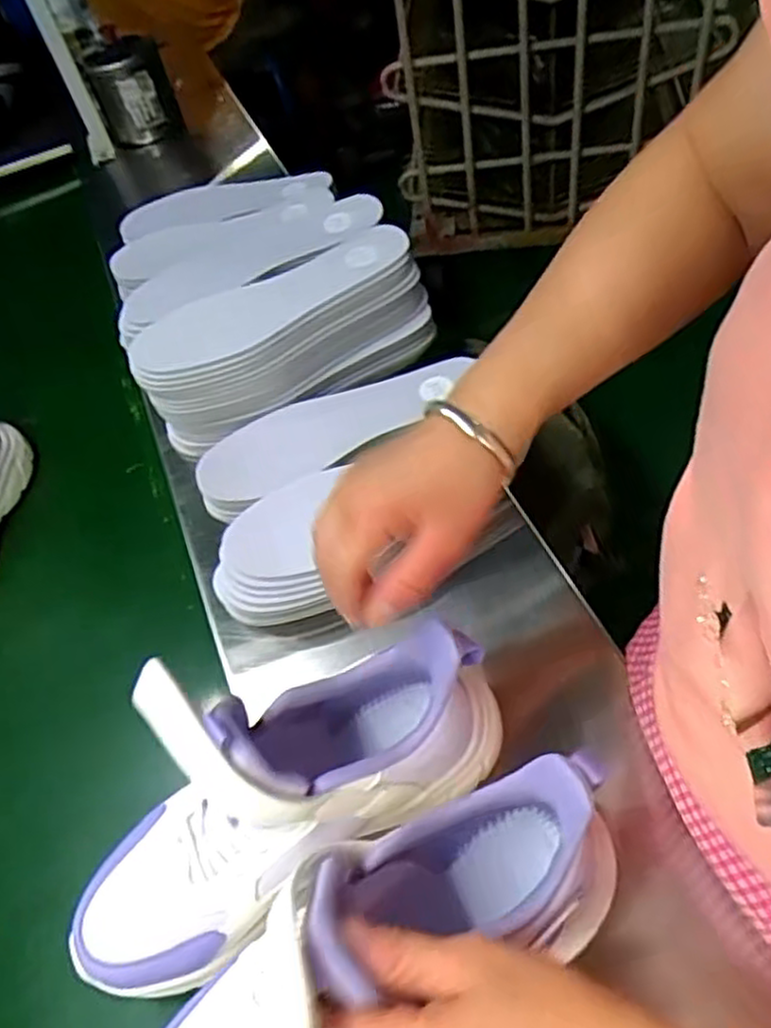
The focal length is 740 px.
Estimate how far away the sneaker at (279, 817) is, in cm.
36.2
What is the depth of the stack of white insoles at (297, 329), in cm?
60.7
